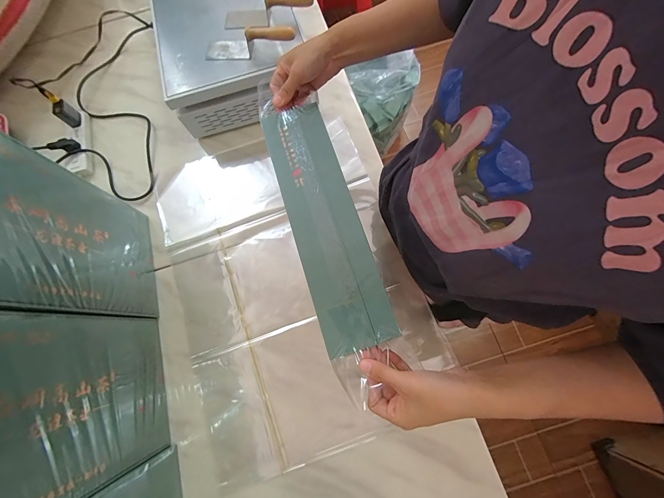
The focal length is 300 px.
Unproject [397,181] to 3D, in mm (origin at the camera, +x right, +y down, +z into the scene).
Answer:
(103, -105, 460)

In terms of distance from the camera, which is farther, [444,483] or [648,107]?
[444,483]

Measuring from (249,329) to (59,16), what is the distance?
105.8 cm

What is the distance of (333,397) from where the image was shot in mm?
553

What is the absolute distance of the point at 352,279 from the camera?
37.7 cm

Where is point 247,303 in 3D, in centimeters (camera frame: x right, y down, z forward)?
(-17.3, 11.1, 60.6)

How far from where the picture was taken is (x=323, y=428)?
53.9cm

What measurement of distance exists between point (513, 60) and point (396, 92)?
1.061 metres

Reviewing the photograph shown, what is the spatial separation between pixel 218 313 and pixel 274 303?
123 mm

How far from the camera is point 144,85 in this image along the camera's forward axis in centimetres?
78.8

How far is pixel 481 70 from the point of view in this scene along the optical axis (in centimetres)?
22.7

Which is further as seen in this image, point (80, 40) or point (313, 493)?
point (80, 40)

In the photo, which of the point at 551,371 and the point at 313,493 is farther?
the point at 313,493

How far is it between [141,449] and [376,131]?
3.943ft

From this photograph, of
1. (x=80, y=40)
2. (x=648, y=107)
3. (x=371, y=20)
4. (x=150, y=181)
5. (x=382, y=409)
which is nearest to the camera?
(x=648, y=107)

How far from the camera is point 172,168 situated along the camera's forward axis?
2.249ft

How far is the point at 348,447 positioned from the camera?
527 mm

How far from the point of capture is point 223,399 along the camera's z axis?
1.866 feet

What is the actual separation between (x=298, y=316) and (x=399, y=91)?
0.977 m

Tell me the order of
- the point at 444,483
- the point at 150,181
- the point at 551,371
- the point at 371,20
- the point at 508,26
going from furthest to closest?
1. the point at 150,181
2. the point at 444,483
3. the point at 371,20
4. the point at 551,371
5. the point at 508,26

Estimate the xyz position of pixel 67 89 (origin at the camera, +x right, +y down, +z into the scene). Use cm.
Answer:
(-68.9, -41.6, 77.2)

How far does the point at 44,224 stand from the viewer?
41.1 cm

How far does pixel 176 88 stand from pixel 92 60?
439 millimetres
